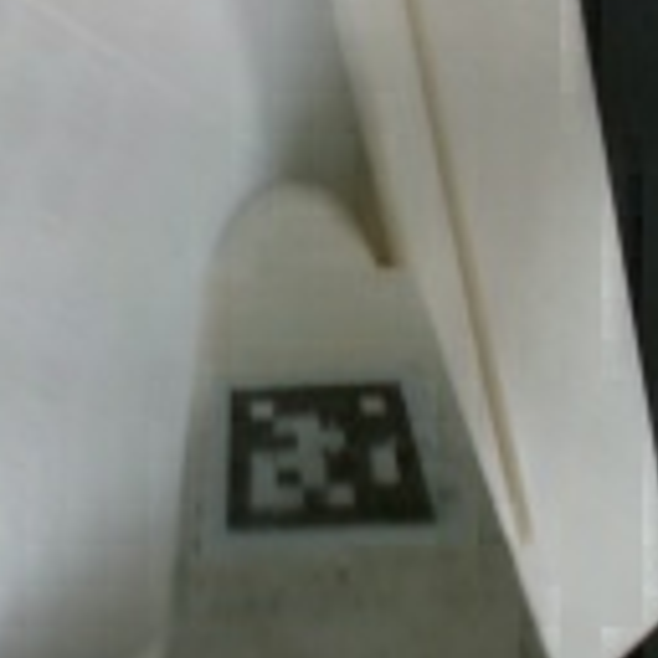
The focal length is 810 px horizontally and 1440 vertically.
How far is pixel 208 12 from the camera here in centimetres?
13.4

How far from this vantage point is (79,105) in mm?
133

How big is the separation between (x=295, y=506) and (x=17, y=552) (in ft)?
0.288

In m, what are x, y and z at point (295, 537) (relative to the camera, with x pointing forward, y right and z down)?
(0.074, -0.003, 0.011)

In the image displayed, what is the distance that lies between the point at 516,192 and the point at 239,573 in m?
0.063

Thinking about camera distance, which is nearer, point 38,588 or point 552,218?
point 552,218

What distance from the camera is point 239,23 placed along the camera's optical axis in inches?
5.30

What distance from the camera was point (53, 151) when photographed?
0.439 feet

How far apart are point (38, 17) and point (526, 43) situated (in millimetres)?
76

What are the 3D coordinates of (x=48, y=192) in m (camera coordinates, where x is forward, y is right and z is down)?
(0.135, -0.047, -0.013)

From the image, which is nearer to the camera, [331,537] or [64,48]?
[331,537]

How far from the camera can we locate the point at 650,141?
151 millimetres

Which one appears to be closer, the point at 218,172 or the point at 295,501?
the point at 295,501

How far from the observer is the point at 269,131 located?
139 millimetres

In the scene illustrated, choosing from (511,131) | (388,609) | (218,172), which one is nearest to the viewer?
(388,609)

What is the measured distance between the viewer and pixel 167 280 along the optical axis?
14.0 centimetres

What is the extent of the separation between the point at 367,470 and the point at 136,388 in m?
0.073

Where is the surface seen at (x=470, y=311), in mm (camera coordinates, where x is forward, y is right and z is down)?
(121, 21, -1)

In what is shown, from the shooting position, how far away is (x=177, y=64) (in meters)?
0.134

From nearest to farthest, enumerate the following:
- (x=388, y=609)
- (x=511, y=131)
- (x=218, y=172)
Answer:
1. (x=388, y=609)
2. (x=511, y=131)
3. (x=218, y=172)

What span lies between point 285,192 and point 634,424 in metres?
0.059

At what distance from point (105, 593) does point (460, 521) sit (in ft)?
0.302

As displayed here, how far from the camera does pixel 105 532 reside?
147 millimetres
